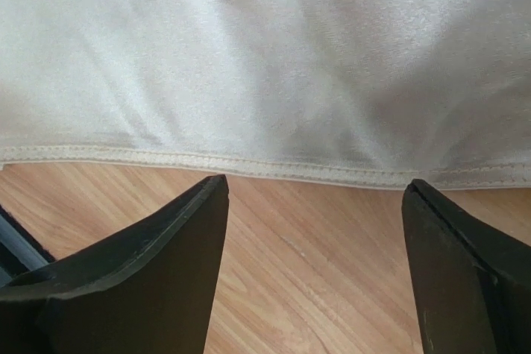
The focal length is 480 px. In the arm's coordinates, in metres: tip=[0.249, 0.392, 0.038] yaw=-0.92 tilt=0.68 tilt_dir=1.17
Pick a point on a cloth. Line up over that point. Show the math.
Cloth: pixel (368, 25)
Going straight down, the gripper lands at: (333, 165)
Gap right in the image ≈ 0.013 m
Gap up in the image ≈ 0.048 m
Image right, in the arm's axes = (cos(yaw), sin(yaw)) = (cos(-0.92), sin(-0.92)) = (0.606, -0.796)
Image up, in the arm's axes = (-sin(yaw), cos(yaw)) = (0.796, 0.606)
Move = gap right × image right + gap up × image up = 0.013 × (0.606, -0.796) + 0.048 × (0.796, 0.606) = (0.046, 0.019) m
New position = tip + move = (0.249, 0.392) + (0.046, 0.019) = (0.295, 0.411) m
Distance to move = √(0.046² + 0.019²) = 0.050 m
Lined up already (within 0.02 m)? 0.050 ≥ 0.02, so no
